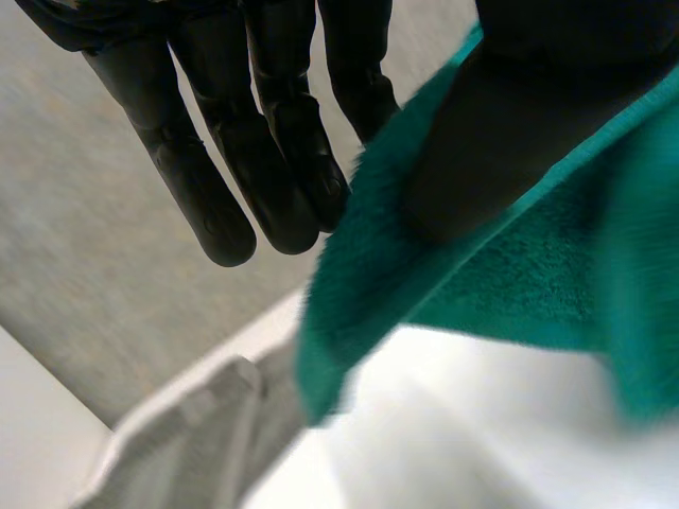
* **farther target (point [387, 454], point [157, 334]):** point [157, 334]
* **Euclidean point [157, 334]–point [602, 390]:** 64.3 centimeters
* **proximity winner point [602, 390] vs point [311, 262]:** point [602, 390]
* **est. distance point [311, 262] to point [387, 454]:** 46.8 centimeters
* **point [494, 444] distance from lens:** 26.2 centimeters
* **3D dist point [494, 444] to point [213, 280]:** 54.5 centimeters
